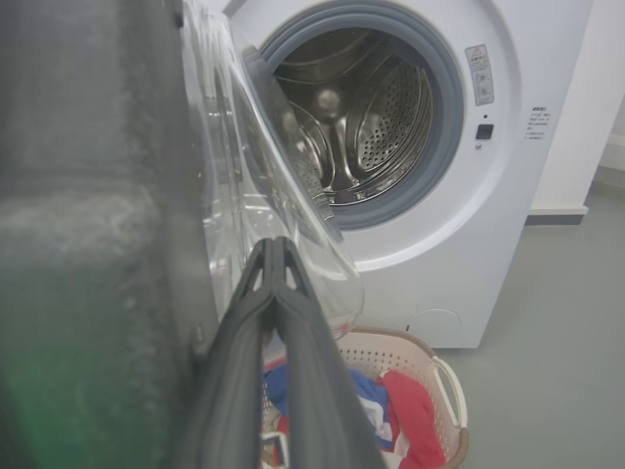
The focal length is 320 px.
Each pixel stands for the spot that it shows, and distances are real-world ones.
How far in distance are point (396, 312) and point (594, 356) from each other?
1.548 feet

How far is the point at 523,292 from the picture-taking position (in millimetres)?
913

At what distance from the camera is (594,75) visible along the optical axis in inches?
38.81

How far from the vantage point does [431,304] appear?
25.30 inches

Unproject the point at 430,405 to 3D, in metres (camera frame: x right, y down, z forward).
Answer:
(0.183, 0.268, 0.515)

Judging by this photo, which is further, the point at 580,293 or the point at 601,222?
the point at 601,222

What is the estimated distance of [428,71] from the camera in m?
0.460

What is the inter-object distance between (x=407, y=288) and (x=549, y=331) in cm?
44.1

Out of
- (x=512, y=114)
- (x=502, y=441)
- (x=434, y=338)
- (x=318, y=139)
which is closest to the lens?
(x=512, y=114)

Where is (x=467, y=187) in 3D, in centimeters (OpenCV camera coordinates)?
(25.3, -7.7, 54.0)

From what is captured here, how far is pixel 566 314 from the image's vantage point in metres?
0.836

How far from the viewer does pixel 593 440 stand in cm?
56.6

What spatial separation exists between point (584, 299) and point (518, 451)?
1.773 ft

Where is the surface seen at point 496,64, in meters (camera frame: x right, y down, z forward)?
(0.256, -0.238, 0.448)

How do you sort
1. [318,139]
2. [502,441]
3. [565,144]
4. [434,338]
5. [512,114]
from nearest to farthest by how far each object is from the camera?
[512,114]
[502,441]
[434,338]
[318,139]
[565,144]

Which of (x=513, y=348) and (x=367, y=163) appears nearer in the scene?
(x=513, y=348)

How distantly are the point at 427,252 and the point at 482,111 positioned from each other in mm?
241

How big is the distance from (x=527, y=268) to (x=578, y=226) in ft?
1.424

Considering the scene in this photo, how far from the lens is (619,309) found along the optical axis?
84.9 cm

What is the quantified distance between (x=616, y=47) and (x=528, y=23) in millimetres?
880

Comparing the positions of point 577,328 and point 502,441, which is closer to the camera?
point 502,441

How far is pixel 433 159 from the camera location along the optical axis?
0.519 meters

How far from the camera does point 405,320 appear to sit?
0.664m
